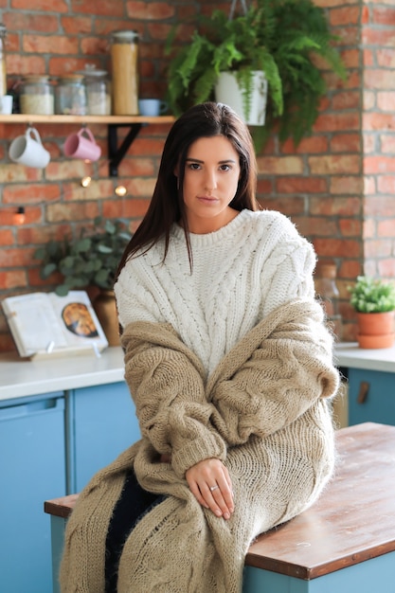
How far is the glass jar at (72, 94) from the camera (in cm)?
354.0
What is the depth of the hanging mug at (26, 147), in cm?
347.1
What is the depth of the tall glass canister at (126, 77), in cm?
366.2
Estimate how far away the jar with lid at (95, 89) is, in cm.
361.9
